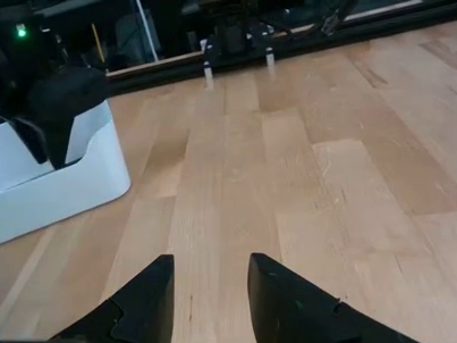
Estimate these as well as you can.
Query: For alignment with the white bin seen at (x=11, y=197), would you move the gripper left or right?
Result: left
Query: How far ahead of the fingertips, along the approach axis, is the white bin seen at (x=11, y=197)? Use cm.
Result: 24.0 centimeters
